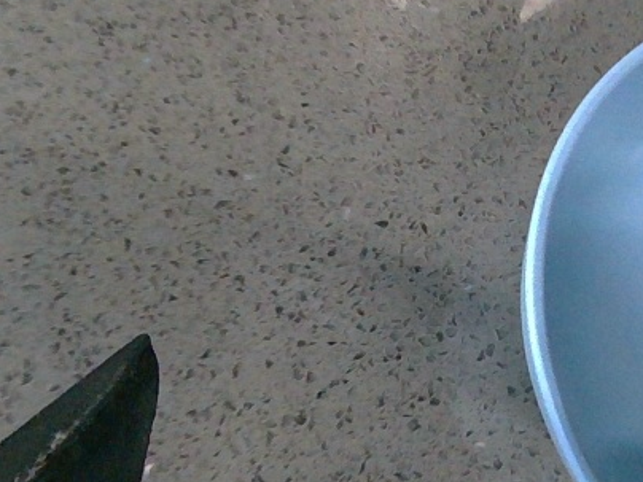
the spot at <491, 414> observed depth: 162mm
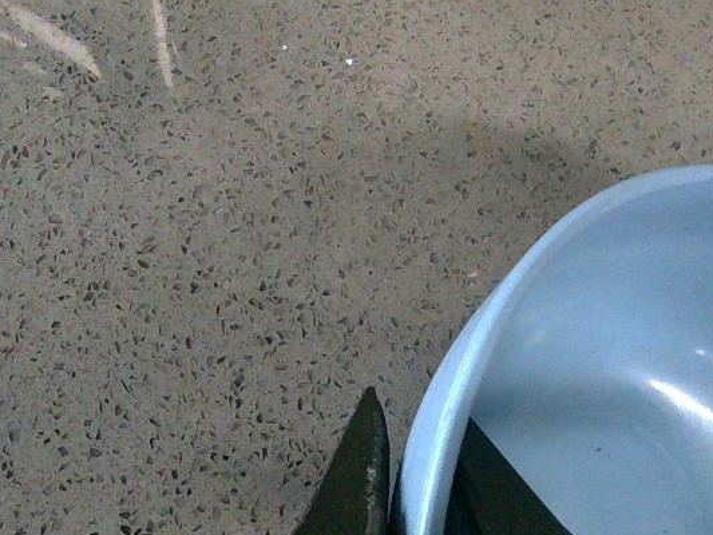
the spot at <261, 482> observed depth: 127mm
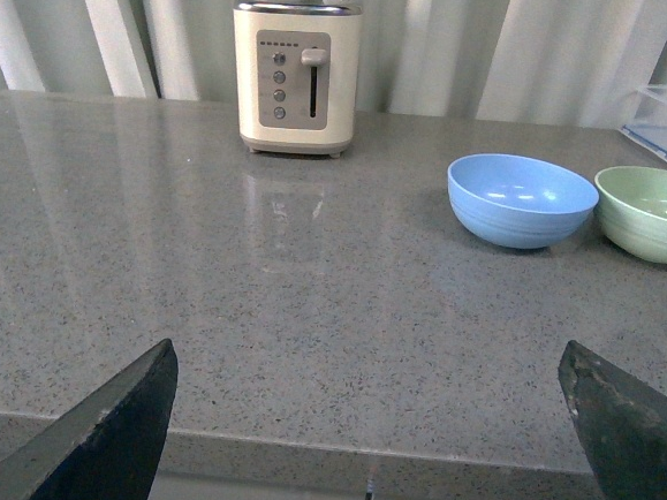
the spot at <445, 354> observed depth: 308mm
